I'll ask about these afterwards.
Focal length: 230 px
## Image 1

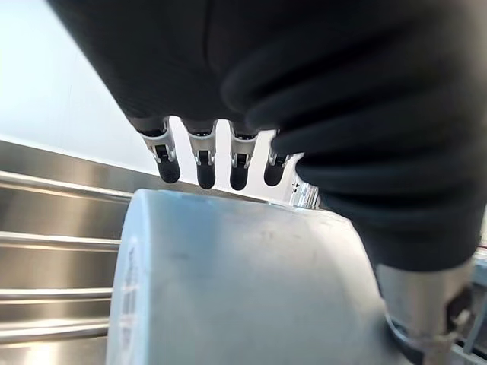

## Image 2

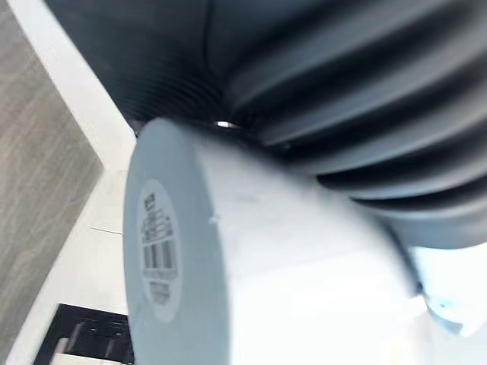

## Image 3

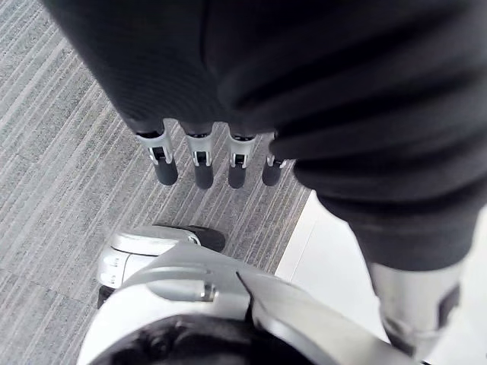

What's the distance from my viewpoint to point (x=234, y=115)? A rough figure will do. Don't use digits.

seven centimetres

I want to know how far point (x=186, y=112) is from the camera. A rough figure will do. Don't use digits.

nine centimetres

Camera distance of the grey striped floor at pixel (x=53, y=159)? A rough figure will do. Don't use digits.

forty-eight centimetres

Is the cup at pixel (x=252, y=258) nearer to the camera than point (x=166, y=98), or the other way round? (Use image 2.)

the cup at pixel (x=252, y=258)

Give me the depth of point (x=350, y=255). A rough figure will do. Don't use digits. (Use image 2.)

six centimetres

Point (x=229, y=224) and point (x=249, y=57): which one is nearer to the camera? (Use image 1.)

point (x=249, y=57)

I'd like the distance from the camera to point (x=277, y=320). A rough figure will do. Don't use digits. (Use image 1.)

seven centimetres

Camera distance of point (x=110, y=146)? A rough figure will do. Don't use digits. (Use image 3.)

fifty-two centimetres

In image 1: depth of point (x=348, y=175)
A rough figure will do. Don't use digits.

six centimetres

